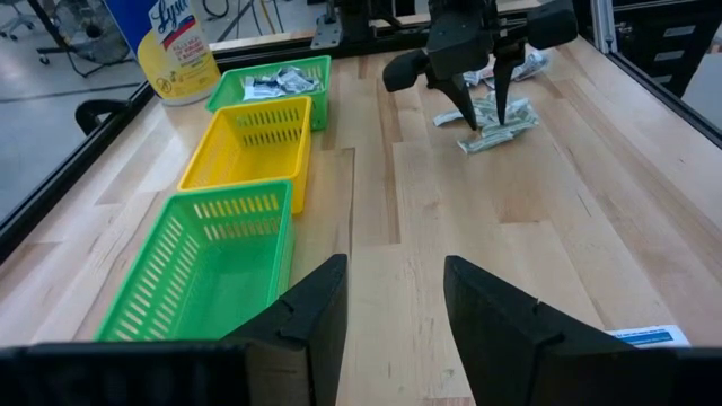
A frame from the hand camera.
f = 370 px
Input: how far is it the surface at (69, 226) to the surface at (424, 240)
Measure in inches. Digits only.
Output: 15.2
Input: Where along the depth axis is the surface at (144, 309), counting from the camera (inches)? Digits only.
Output: 10.3
Input: is the surface at (187, 129) nearer to camera compared to the surface at (622, 238)
Yes or no?
Output: no
Input: what's the gap in depth from the surface at (164, 302) to the surface at (69, 226)
Measure in inches. Digits only.
Output: 4.6
